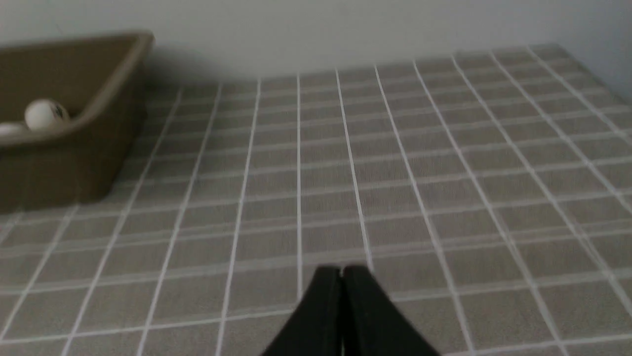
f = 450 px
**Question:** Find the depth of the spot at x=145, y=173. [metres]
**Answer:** 0.431 meters

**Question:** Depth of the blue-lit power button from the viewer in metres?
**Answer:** blue-lit power button not found

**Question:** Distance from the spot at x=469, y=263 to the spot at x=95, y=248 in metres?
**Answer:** 0.284 meters

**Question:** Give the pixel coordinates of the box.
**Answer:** x=64, y=163

